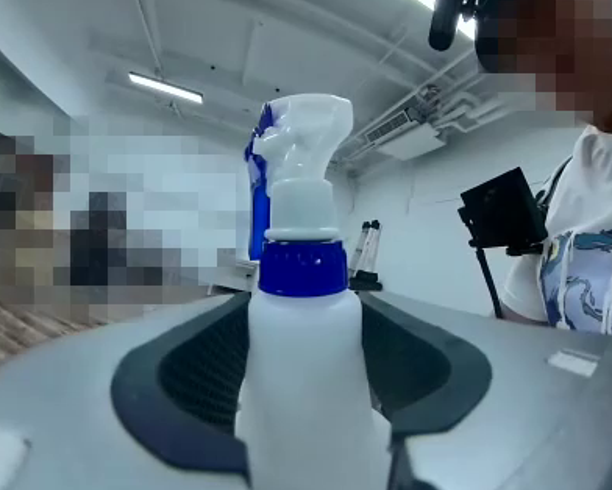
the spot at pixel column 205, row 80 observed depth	2.87 m.
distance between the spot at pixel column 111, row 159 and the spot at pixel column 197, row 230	2.11 m.
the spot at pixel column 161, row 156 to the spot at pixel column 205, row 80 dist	1.66 m.
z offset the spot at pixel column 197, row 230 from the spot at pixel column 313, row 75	1.49 m.
